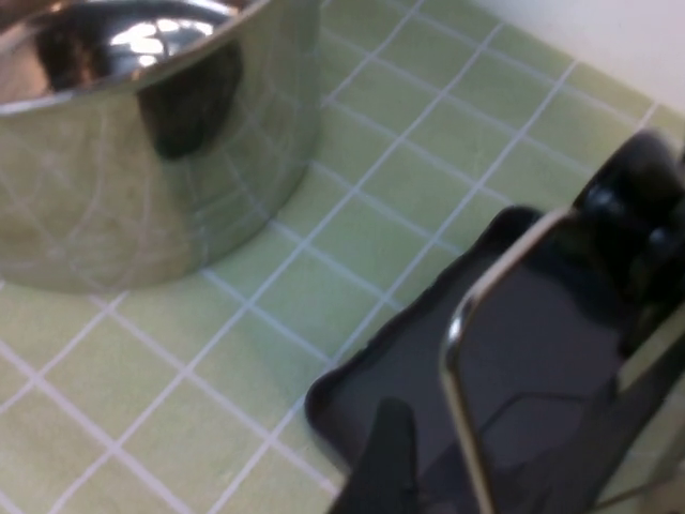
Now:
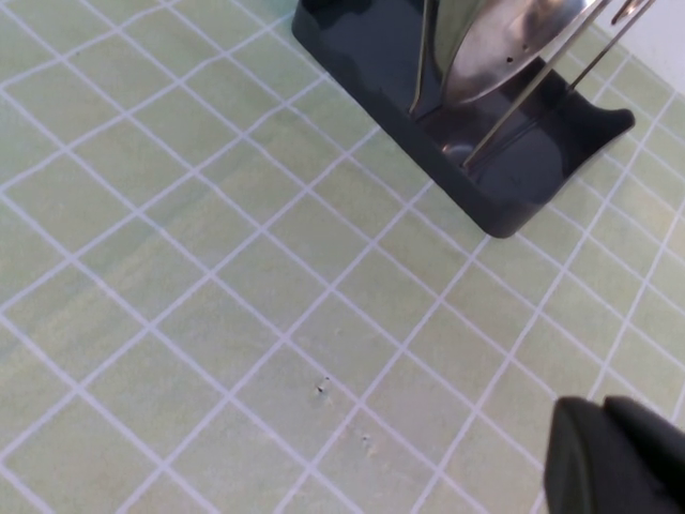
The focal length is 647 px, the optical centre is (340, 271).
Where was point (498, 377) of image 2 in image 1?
out of view
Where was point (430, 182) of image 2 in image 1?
out of view
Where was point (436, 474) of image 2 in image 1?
out of view
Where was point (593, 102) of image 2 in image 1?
out of view
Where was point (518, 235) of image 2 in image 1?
out of view
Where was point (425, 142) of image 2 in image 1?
out of view
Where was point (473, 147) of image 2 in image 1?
out of view
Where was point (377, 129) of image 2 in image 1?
out of view
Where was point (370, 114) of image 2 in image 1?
out of view
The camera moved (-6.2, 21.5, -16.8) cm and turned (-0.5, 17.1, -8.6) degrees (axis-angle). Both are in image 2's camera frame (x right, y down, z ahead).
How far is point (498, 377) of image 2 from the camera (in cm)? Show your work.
Same point in image 1: out of view, so can't triangulate
Depth by eye ~ 34.7 cm
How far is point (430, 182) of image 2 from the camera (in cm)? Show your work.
Same point in image 1: out of view, so can't triangulate
Depth by eye ~ 39.9 cm
